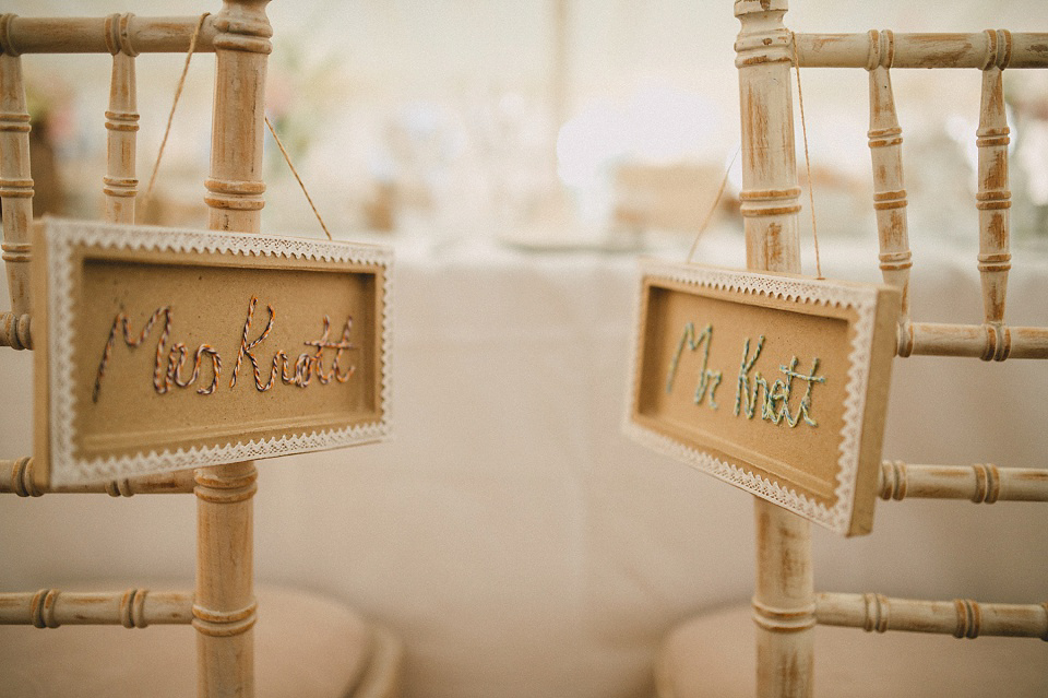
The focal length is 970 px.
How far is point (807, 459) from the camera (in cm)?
56.5
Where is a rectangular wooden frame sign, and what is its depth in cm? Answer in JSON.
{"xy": [203, 346], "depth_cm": 56.1}
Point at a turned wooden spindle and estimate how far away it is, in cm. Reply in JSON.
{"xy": [992, 193], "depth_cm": 62.2}
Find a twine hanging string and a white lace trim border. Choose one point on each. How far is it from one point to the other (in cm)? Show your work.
Twine hanging string: at (807, 156), depth: about 57.3 cm
White lace trim border: at (185, 245), depth: about 53.8 cm
Gap across the image: about 36.0 cm
Depth gap = 57.3 - 53.8 = 3.5 cm
Straight-line distance = sqrt(gap across the image^2 + depth gap^2) = sqrt(36.0^2 + 3.5^2) = 36.2 cm
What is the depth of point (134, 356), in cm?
53.5
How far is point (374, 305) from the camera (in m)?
0.640
